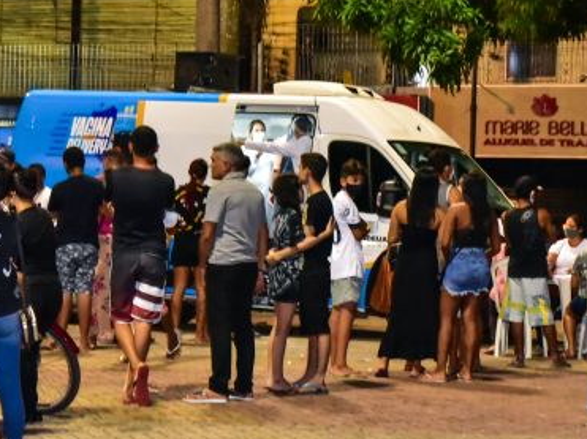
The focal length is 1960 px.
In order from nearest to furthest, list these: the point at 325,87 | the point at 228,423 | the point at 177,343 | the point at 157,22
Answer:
the point at 228,423
the point at 177,343
the point at 325,87
the point at 157,22

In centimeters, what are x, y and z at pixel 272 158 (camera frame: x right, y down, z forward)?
(-22, -64, 2068)

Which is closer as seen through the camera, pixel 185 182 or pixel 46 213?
pixel 46 213

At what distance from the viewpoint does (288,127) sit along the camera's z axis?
2090 centimetres

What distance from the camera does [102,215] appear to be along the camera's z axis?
61.0ft

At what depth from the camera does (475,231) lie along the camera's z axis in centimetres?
1629

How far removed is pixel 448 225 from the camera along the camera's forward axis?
16242 mm

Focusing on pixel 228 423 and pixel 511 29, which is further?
pixel 511 29

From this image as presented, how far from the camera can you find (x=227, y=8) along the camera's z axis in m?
24.0

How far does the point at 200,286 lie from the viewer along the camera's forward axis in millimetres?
19353

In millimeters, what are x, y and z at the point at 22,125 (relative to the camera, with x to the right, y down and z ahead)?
(-3140, -1093, 22756)

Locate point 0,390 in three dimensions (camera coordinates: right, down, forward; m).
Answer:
(-1.57, 0.92, 10.53)

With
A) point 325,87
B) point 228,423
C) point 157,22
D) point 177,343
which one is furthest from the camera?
point 157,22

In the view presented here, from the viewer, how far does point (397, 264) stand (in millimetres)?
16585

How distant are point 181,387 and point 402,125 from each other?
21.3ft

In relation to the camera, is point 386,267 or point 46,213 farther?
point 386,267

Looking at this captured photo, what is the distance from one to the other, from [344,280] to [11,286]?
617 centimetres

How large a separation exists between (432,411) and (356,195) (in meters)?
6.33

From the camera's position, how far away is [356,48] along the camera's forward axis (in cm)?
3713

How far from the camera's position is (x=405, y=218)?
16589 millimetres

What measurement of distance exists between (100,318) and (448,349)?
4067 millimetres

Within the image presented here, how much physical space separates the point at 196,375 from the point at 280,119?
16.6ft

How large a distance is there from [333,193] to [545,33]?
3363 mm
